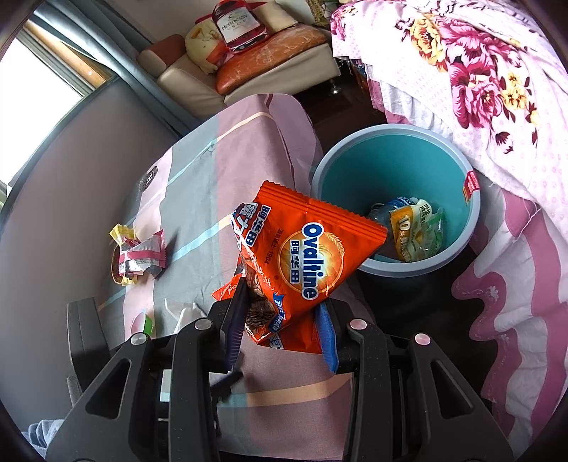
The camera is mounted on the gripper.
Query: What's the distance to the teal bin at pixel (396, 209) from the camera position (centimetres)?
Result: 31.1 centimetres or so.
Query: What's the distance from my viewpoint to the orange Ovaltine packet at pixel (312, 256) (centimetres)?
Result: That's 9.7 centimetres.
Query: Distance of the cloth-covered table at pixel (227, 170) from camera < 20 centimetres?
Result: No.
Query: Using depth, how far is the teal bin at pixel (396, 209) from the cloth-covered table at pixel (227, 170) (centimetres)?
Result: Straight line: 27.3 centimetres.
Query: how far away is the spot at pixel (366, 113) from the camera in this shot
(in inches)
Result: About 37.1 inches from the camera.
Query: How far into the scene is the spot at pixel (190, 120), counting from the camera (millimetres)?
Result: 1018 millimetres.
